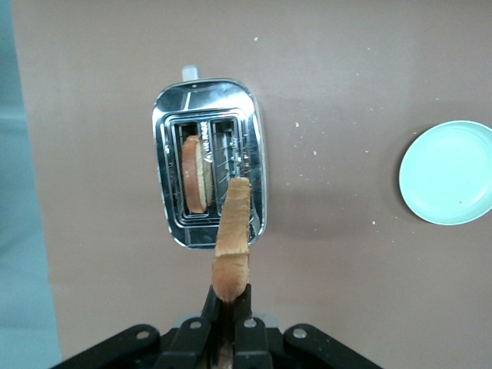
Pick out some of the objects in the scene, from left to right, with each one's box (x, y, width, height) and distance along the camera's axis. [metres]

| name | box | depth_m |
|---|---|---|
| silver metal toaster | [152, 65, 116, 184] | 0.408 |
| turquoise plate | [399, 121, 93, 104] | 0.568 |

